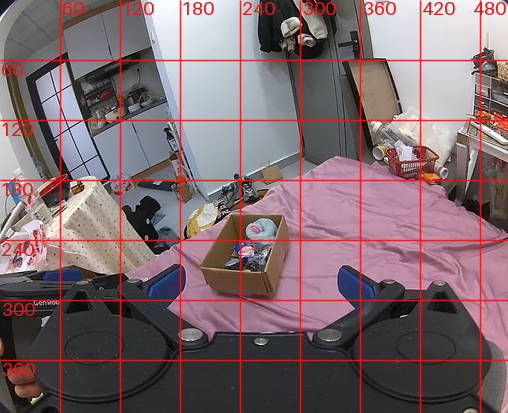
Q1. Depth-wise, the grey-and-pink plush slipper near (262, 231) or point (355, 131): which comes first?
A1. The grey-and-pink plush slipper near (262, 231).

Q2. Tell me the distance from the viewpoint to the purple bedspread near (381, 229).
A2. 56.8 cm.

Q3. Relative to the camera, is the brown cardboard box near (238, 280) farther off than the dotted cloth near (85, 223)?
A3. Nope.

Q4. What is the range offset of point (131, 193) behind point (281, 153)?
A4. 30.6 cm.

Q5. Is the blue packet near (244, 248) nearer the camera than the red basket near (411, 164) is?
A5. Yep.

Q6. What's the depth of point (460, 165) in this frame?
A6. 57.3 cm.

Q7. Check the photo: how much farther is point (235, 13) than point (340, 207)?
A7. 48.3 cm.

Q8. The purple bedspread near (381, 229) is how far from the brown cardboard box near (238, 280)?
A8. 38.9 cm.

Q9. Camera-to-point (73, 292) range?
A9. 6.6 cm.

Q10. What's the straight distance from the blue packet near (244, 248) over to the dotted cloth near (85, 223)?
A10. 52.0 cm.

